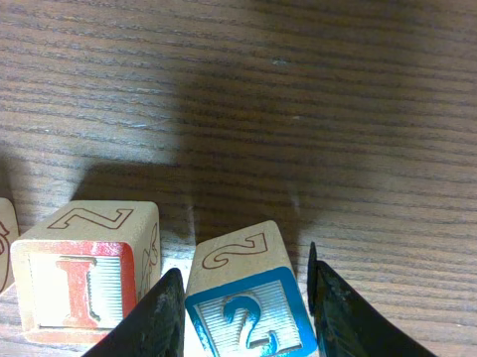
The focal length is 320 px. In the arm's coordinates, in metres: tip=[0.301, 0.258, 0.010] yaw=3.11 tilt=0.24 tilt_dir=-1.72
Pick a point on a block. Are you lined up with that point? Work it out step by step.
Block: pixel (244, 303)
Spot straight below the gripper: (239, 295)
Error right in the picture: about 0.002 m
Error up in the picture: about 0.005 m, after correcting for the viewing angle (in raw pixels, the point is below the landing spot)
Picture right, in the arm's axes = (cos(yaw), sin(yaw)) = (cos(3.11), sin(3.11)) = (-1.000, 0.032)
Picture up, in the arm's axes = (-sin(yaw), cos(yaw)) = (-0.032, -1.000)
Move = error right * picture right + error up * picture up = 0.002 * (-1.000, 0.032) + 0.005 * (-0.032, -1.000) = (-0.002, -0.005) m
Goal = tip + move = (0.301, 0.258) + (-0.002, -0.005) = (0.299, 0.253) m
Length of the move = sqrt((-0.002)^2 + (-0.005)^2) = 0.005 m
Lined up (within 0.02 m)? 0.005 < 0.02, so yes
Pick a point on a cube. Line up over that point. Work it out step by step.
Cube: pixel (85, 256)
Spot straight below the gripper: (239, 295)
Error right in the picture: about -0.038 m
Error up in the picture: about 0.018 m
Picture right, in the arm's axes = (cos(yaw), sin(yaw)) = (cos(3.11), sin(3.11)) = (-1.000, 0.032)
Picture up, in the arm's axes = (-sin(yaw), cos(yaw)) = (-0.032, -1.000)
Move = error right * picture right + error up * picture up = -0.038 * (-1.000, 0.032) + 0.018 * (-0.032, -1.000) = (0.037, -0.019) m
Goal = tip + move = (0.301, 0.258) + (0.037, -0.019) = (0.338, 0.239) m
Length of the move = sqrt(0.037^2 + (-0.019)^2) = 0.042 m
Already lined up (within 0.02 m)? 0.042 >= 0.02, so no
